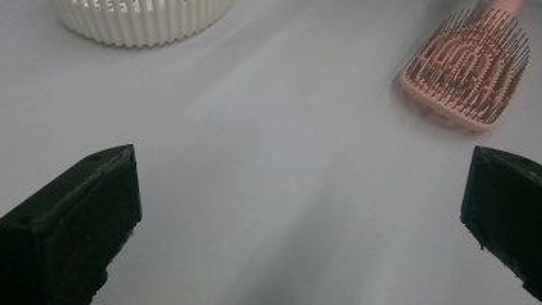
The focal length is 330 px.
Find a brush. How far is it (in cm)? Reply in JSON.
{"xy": [470, 66], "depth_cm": 25.1}
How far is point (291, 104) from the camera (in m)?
0.228
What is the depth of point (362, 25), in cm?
29.6
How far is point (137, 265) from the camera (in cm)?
15.4
